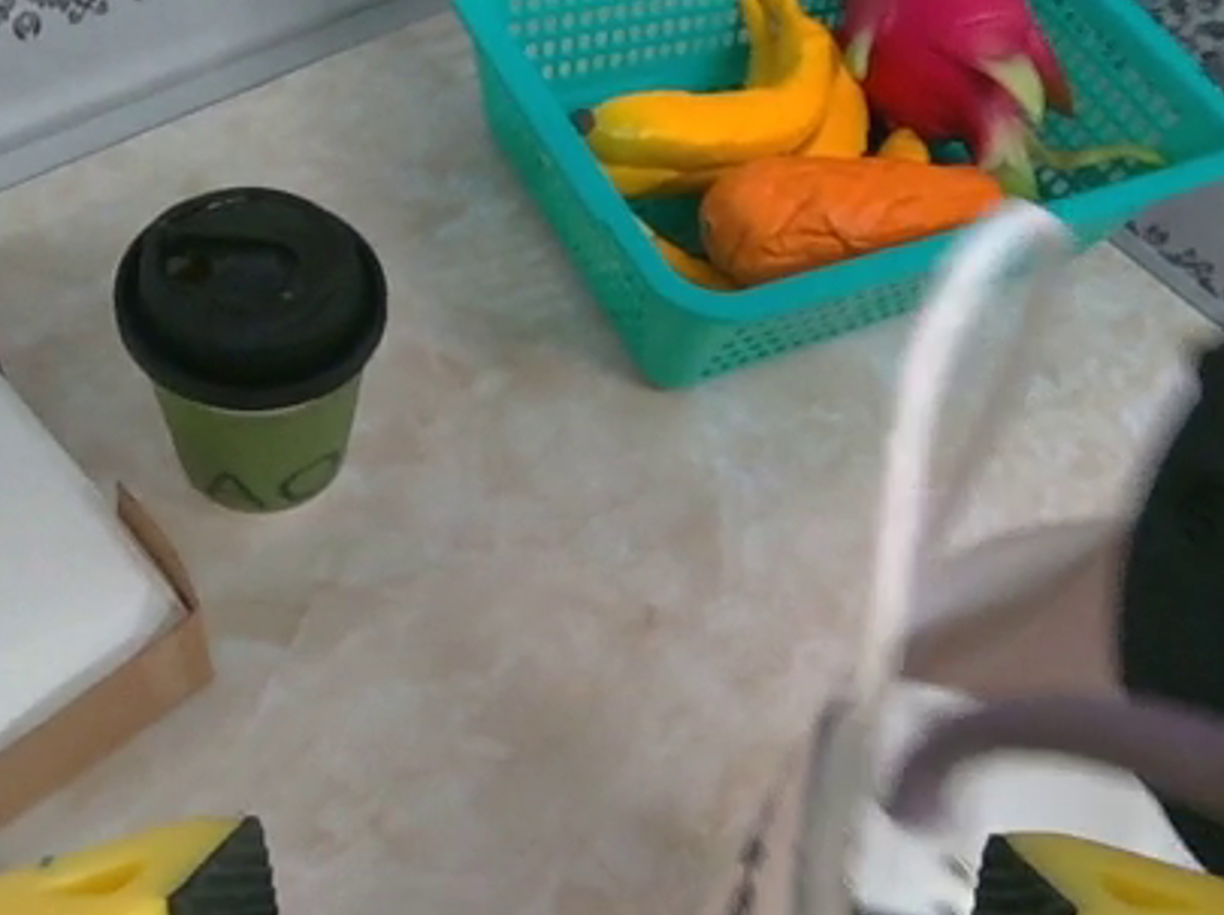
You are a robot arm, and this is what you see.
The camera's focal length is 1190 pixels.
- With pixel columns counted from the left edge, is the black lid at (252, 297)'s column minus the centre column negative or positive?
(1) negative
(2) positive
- (1) negative
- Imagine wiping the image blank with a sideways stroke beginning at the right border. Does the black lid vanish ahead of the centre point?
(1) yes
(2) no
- (2) no
